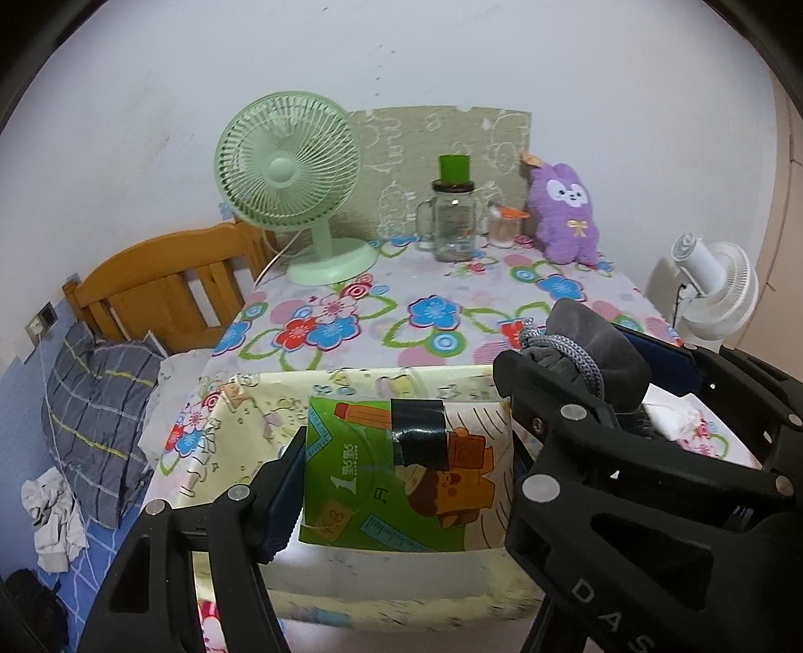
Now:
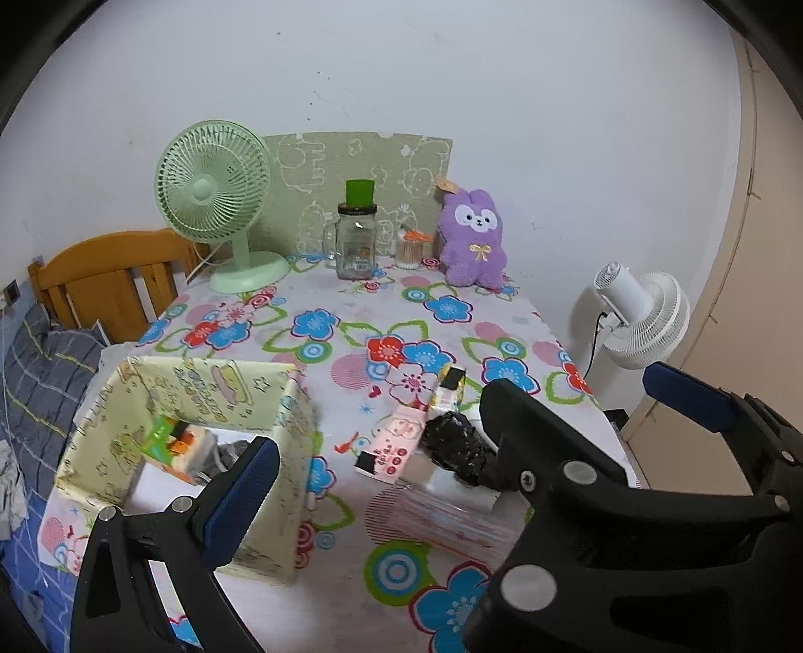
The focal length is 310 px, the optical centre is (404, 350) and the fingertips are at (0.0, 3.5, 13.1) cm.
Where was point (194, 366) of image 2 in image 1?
[348, 380]
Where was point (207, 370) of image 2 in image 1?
[370, 383]
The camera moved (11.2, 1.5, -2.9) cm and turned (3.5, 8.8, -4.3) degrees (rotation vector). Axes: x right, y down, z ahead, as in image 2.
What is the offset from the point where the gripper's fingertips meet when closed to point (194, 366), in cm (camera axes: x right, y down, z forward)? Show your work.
In image 1: (348, 380)
Lens distortion: too large to triangulate
Depth ≈ 22.3 cm
Right of the camera ≈ -18.2 cm
Down from the camera ≈ 1.3 cm
Offset = (right, down, depth) − fingertips = (-18.2, 1.3, 22.3) − (0.0, 3.5, 13.1) = (-18.2, -2.2, 9.2) cm
Between the fingers? no
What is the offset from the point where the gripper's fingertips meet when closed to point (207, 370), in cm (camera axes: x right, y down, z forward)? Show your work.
In image 1: (370, 383)
Lens distortion: too large to triangulate
Depth ≈ 22.5 cm
Right of the camera ≈ -16.8 cm
Down from the camera ≈ 1.7 cm
Offset = (right, down, depth) − fingertips = (-16.8, 1.7, 22.5) − (0.0, 3.5, 13.1) = (-16.8, -1.8, 9.4) cm
Between the fingers? no
